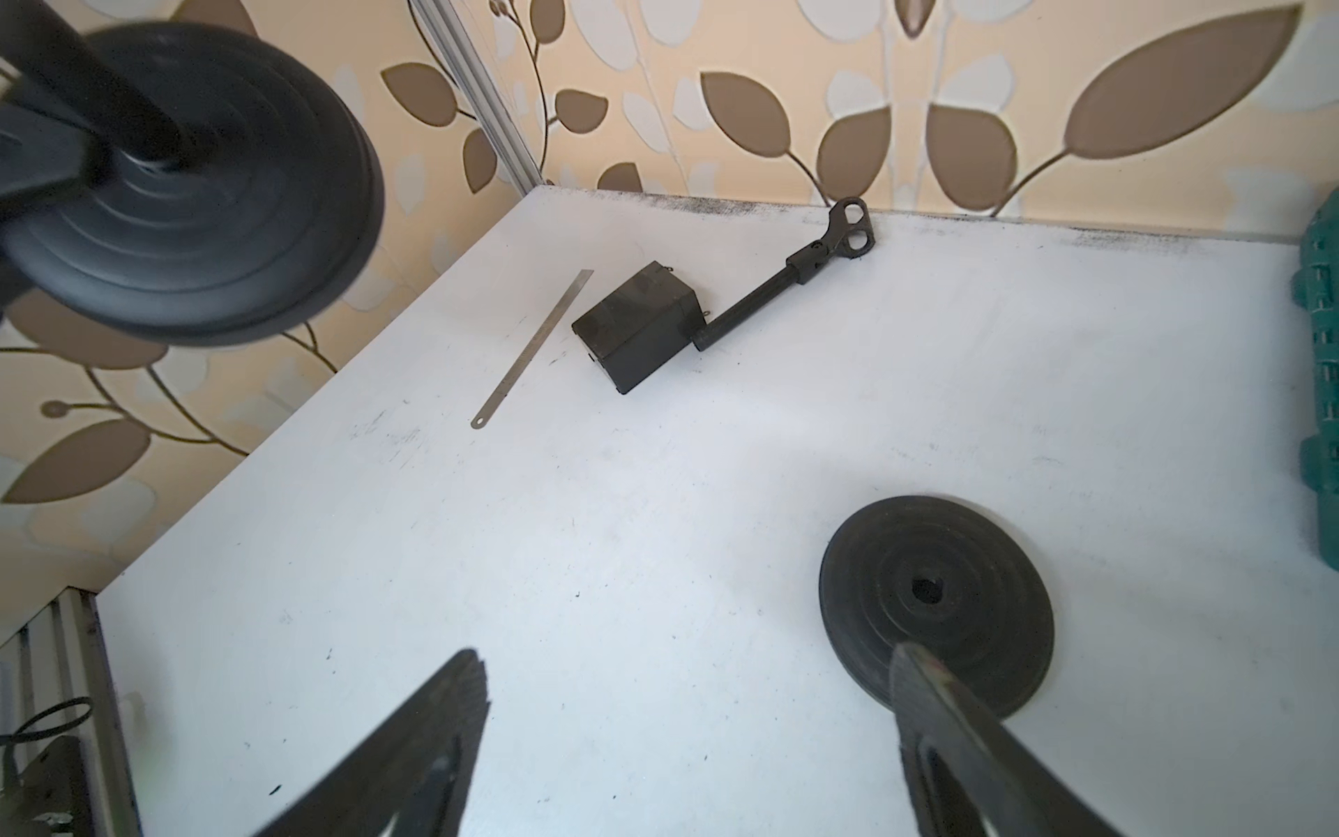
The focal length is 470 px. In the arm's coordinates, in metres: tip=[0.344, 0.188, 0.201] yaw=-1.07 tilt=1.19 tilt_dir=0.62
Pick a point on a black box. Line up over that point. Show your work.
Black box: at (644, 321)
Spot straight below the gripper: (794, 774)
Gap right in the picture ≈ -0.079 m
Gap up in the picture ≈ 0.292 m
Picture right, in the arm's axes = (cos(yaw), sin(yaw)) = (cos(-1.07), sin(-1.07)) = (0.480, -0.877)
Picture up, in the arm's axes = (-sin(yaw), cos(yaw)) = (0.877, 0.480)
Move = gap right · picture right + gap up · picture up = -0.079 · (0.480, -0.877) + 0.292 · (0.877, 0.480) = (0.218, 0.209) m
Target = tip + move = (0.344, 0.188) + (0.218, 0.209) = (0.562, 0.397) m
Distance to move = √(0.218² + 0.209²) = 0.302 m
Already lined up (within 0.02 m)? 0.302 ≥ 0.02, so no
